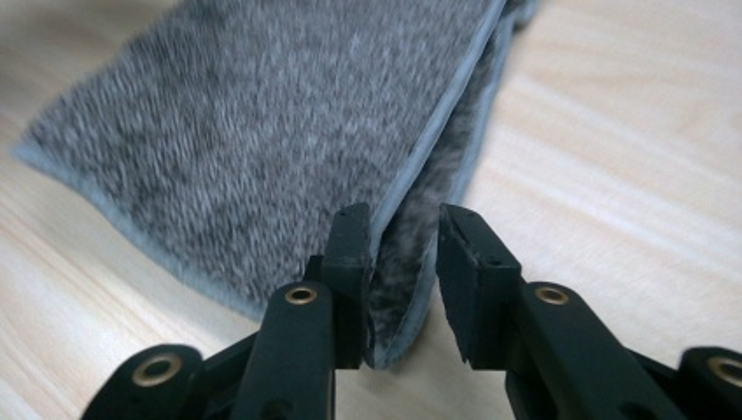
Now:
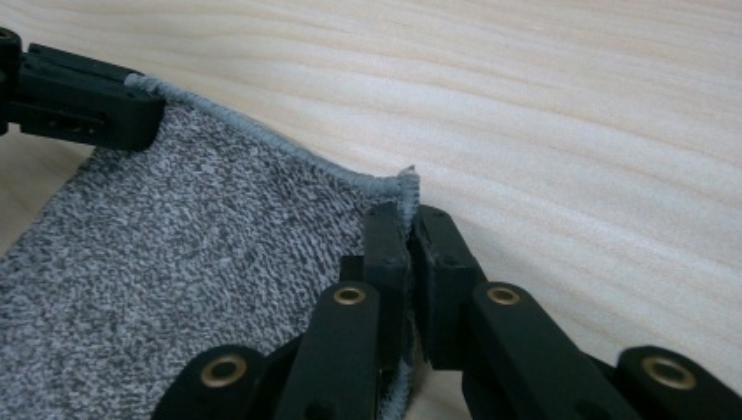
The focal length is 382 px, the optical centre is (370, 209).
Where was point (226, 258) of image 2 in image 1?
out of view
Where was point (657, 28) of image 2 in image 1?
out of view
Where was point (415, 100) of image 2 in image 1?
out of view
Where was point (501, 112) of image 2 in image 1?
out of view
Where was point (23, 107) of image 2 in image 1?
moved
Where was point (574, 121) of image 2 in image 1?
out of view
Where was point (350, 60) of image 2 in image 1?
out of view
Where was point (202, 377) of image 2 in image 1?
on the gripper
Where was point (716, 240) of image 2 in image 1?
out of view
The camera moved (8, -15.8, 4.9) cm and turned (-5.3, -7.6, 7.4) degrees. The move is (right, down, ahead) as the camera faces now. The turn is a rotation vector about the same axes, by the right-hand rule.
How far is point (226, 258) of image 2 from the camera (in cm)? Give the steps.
In image 1: out of view, so can't triangulate
Depth by eye ≈ 10.4 cm
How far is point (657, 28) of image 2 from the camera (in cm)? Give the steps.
In image 1: out of view, so can't triangulate
Depth by eye ≈ 12.5 cm
